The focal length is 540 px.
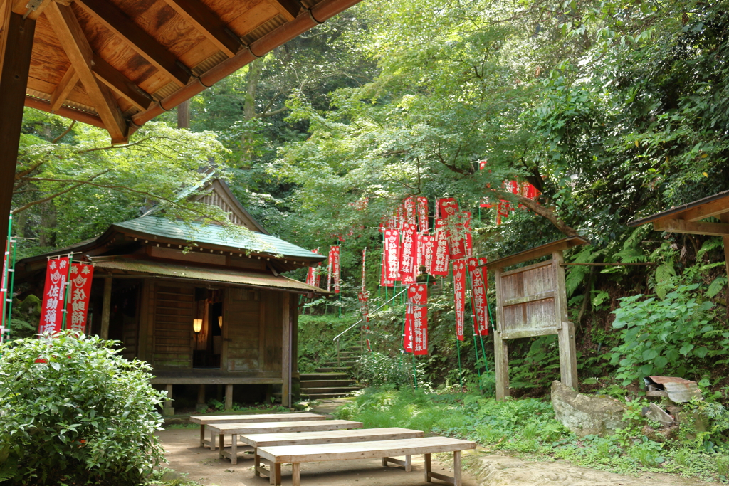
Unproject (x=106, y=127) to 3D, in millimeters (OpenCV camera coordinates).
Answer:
(-2003, -900, 4152)

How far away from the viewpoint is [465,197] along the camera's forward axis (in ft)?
34.4

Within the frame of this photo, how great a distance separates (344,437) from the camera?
622 centimetres

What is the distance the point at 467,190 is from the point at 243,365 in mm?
6682

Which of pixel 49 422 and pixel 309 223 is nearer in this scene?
pixel 49 422

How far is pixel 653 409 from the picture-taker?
639cm

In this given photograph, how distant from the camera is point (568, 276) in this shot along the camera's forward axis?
10219 millimetres

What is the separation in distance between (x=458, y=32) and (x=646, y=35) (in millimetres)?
5763

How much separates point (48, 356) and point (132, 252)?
7.69 metres

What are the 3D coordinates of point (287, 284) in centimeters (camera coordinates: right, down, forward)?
(-181, 97, 1262)

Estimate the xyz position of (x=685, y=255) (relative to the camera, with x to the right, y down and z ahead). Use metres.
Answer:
(5.10, 0.19, 8.52)

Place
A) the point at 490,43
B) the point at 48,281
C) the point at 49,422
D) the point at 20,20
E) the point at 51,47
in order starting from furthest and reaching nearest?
the point at 490,43 > the point at 48,281 > the point at 49,422 > the point at 51,47 > the point at 20,20

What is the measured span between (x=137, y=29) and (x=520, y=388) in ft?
29.7

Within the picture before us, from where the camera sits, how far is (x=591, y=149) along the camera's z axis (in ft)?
30.7

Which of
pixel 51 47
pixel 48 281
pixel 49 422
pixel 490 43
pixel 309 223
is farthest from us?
pixel 309 223

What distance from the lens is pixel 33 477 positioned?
4281 millimetres

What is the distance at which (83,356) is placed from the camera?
187 inches

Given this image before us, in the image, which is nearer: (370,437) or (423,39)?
(370,437)

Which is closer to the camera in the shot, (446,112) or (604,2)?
(604,2)

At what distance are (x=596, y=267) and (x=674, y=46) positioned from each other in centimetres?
394

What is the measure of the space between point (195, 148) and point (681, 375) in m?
8.92

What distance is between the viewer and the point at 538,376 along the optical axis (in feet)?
33.7

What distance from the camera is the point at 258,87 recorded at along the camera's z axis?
84.5 feet
